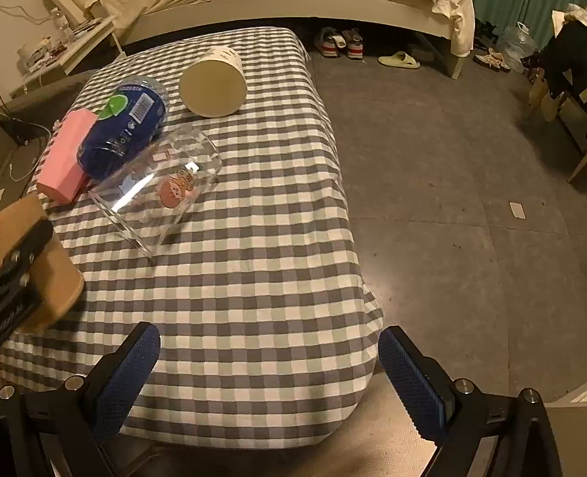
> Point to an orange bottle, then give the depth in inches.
orange bottle not visible
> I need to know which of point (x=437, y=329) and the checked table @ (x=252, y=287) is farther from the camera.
point (x=437, y=329)
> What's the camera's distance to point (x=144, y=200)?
6.6 inches
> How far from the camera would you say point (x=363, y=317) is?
7.6 inches
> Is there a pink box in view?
yes
